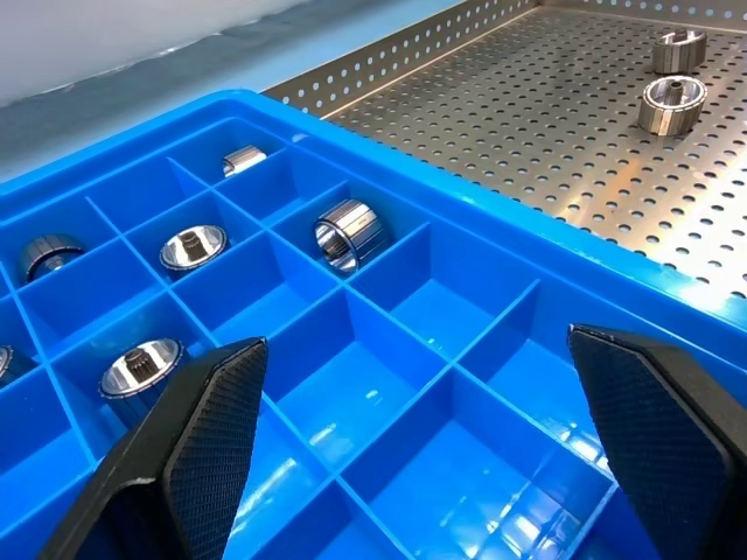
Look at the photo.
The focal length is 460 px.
Is the metal roller at (672, 99)'s width under 3 in?
a: No
b: Yes
Answer: b
Tell me the distance from the viewpoint to the blue tray.
a: 26.8 in
b: 10.3 in
c: 6.4 in
d: 16.6 in
Answer: c
